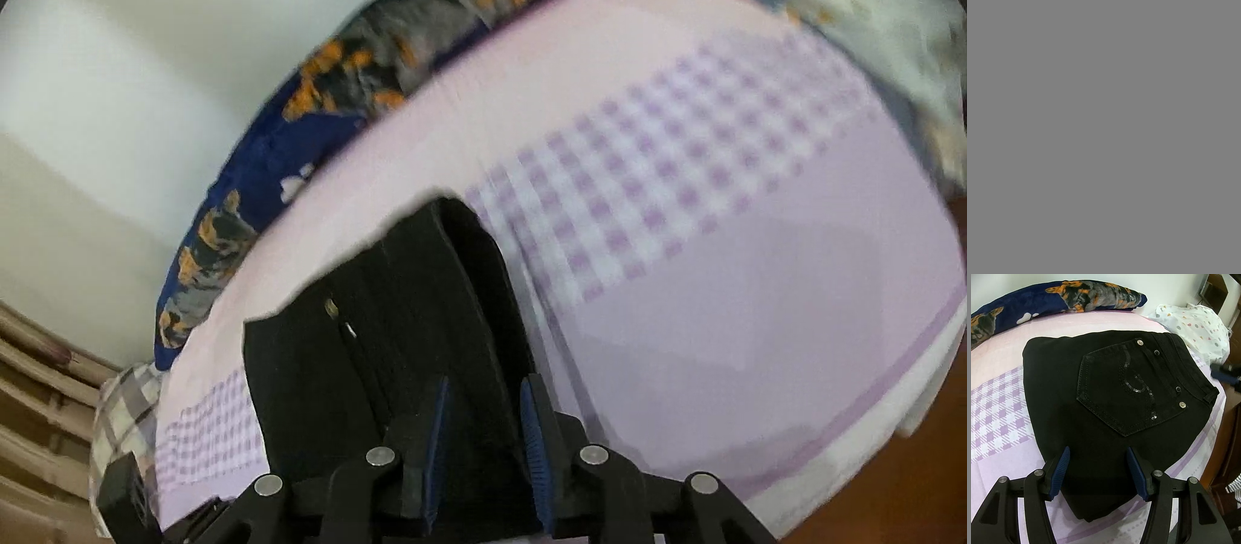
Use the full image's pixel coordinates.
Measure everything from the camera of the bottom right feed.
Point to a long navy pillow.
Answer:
(1035, 307)

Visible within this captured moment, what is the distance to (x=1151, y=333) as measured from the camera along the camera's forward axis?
17.7cm

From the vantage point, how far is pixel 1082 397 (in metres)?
0.130

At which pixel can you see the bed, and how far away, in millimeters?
(993, 403), 137 millimeters

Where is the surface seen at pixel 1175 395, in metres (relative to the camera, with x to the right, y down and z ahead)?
(0.097, -0.020, 0.160)

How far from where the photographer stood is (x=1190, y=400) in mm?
162

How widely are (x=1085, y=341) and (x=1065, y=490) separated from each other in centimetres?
17.5

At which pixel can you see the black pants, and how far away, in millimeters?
(1097, 403), 131 millimeters

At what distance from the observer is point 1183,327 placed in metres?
0.574

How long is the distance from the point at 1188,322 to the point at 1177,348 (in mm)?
796

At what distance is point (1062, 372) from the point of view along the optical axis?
0.135 metres

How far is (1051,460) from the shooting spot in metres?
0.084

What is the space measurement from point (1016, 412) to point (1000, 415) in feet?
0.093

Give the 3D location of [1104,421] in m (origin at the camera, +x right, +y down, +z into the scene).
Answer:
(-0.002, 0.012, 0.126)

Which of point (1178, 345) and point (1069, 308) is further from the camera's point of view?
point (1069, 308)

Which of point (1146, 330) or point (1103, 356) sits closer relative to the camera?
point (1103, 356)

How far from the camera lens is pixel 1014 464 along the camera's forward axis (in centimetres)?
10.8

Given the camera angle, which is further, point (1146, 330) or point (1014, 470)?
point (1146, 330)

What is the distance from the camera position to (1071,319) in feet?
1.015

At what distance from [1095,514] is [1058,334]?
0.334 meters
